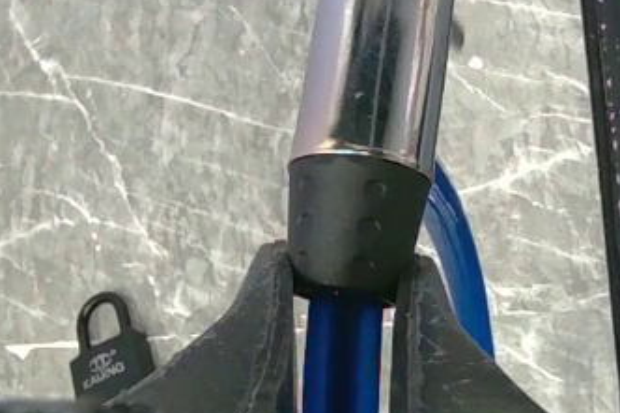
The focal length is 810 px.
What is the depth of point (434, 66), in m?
0.137
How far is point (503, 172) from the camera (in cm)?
51.5
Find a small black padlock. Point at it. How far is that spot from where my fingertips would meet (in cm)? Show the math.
Where the fingertips would meet: at (362, 270), depth ≈ 14.9 cm
Small black padlock: at (114, 361), depth ≈ 52.8 cm
Ahead = object depth − fingertip depth = 52.8 − 14.9 = 37.9 cm
Right of the fingertips ≈ -17.8 cm
Down from the fingertips ≈ 10.5 cm
Straight-line distance = √(ahead² + right² + down²) = √(37.9² + (-17.8)² + 10.5²) = 43.2 cm
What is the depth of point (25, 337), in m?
0.587
